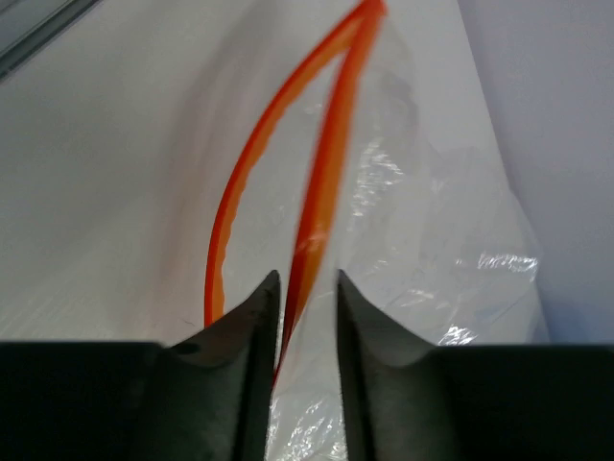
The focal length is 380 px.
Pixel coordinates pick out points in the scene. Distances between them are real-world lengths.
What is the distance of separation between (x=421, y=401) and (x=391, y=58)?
11.53 inches

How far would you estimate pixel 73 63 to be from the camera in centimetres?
14.3

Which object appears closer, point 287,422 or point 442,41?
point 287,422

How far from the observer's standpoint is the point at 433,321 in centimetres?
40.2

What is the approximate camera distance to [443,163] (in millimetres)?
373

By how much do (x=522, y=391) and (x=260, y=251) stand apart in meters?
0.189

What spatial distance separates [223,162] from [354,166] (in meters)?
0.115

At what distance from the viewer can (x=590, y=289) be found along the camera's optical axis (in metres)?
0.610

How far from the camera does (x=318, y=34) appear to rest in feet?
0.760

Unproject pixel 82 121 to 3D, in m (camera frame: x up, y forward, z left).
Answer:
(0.040, 0.146, 0.089)

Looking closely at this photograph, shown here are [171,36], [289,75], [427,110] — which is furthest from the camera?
[427,110]

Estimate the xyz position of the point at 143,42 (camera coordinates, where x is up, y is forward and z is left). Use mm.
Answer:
(77, 159, 70)

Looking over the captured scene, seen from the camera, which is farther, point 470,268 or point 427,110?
point 470,268

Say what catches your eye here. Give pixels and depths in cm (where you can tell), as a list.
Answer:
- zipper (326, 163)
- bag (432, 241): 37.5 cm

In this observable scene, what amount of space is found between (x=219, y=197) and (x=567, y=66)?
35.5 centimetres

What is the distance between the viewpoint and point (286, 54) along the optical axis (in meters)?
0.215

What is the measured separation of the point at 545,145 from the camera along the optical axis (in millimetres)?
431

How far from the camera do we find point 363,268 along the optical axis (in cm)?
29.7
